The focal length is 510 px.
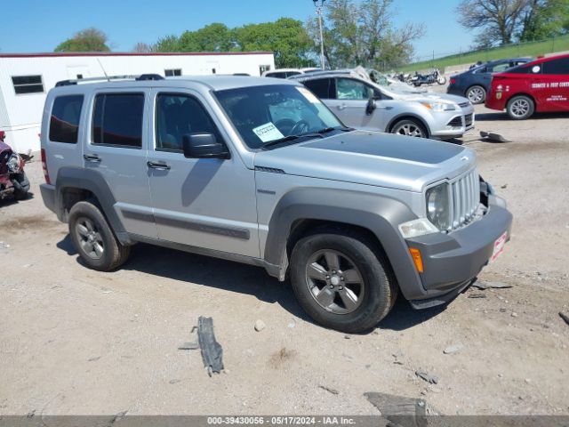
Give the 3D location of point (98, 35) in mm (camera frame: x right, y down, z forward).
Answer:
(-29013, -27766, 79250)

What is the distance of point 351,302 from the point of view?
386 centimetres

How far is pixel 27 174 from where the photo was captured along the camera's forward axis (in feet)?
41.7

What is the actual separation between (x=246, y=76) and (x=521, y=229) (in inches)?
139

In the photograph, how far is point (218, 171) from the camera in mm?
4234

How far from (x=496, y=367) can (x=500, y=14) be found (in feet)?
222

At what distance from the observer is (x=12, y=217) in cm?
860

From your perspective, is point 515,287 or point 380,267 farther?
point 515,287

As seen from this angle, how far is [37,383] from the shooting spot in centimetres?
366

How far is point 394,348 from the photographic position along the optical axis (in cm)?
377

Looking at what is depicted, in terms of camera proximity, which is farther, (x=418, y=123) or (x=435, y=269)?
(x=418, y=123)

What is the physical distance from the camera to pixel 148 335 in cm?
419

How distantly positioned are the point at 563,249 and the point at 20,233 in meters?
7.21

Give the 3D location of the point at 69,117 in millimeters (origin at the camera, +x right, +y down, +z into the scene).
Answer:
(-2323, -1034, 5504)

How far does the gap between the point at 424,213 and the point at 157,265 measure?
3362mm

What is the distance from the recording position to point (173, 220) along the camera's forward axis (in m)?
4.66

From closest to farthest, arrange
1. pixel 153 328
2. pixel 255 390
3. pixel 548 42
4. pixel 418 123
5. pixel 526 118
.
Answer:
pixel 255 390 < pixel 153 328 < pixel 418 123 < pixel 526 118 < pixel 548 42

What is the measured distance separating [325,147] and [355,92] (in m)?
7.12

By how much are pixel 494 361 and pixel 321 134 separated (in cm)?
234

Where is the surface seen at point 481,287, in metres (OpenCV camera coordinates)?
(1.74, 0.66, 4.49)

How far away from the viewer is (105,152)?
505 cm

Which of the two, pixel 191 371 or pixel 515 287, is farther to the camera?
pixel 515 287

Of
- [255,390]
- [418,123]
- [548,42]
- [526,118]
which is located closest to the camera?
[255,390]
